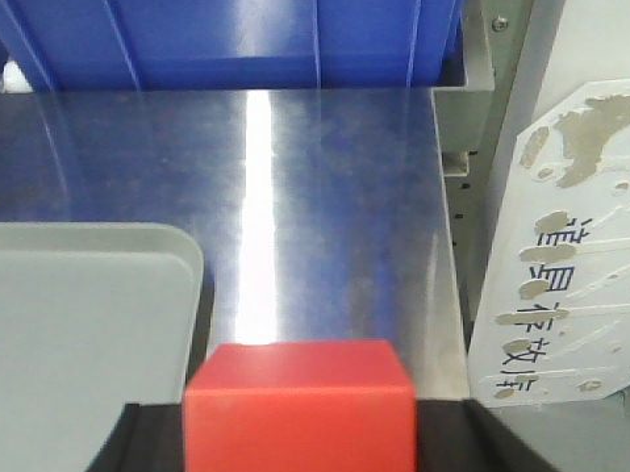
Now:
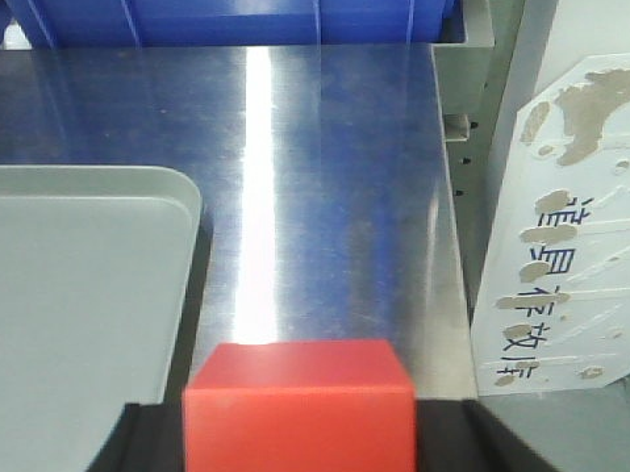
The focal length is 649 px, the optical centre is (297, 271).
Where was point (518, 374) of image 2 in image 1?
[518, 386]
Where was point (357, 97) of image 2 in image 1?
[357, 145]
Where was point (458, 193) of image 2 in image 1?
[457, 220]
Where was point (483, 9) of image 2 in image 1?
[483, 50]
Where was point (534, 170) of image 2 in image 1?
[534, 192]
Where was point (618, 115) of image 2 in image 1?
[618, 138]
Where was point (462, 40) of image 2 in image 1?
[462, 83]
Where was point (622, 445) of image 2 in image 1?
[621, 457]
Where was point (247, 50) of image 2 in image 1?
[248, 95]
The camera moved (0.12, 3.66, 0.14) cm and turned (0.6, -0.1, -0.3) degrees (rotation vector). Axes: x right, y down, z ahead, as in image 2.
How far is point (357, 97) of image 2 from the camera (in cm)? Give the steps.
In image 1: (357, 145)
Lens distortion: small
With the camera's turn undone = (357, 145) rotated by (-0.6, 0.1, 0.3) degrees = (359, 152)
Disparity in y = 152 - 97 = 55 px
Pixels from centre = 152 - 271 = -119 px
Depth = (focal length * move down - pixels from centre * move ahead) / disparity = (649 * 3.66 - (-119) * 0.14) / 55 = (2375.34 - (-16.66)) / 55 = 2392 / 55 = 43.5 cm
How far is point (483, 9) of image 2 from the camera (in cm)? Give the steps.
In image 1: (483, 50)
Lens distortion: small
With the camera's turn undone = (483, 50) rotated by (-0.6, 0.1, 0.3) degrees = (485, 58)
Disparity in y = 58 - 9 = 49 px
Pixels from centre = 58 - 271 = -213 px
Depth = (focal length * move down - pixels from centre * move ahead) / disparity = (649 * 3.66 - (-213) * 0.14) / 49 = (2375.34 - (-29.82)) / 49 = 2405.16 / 49 = 49.1 cm
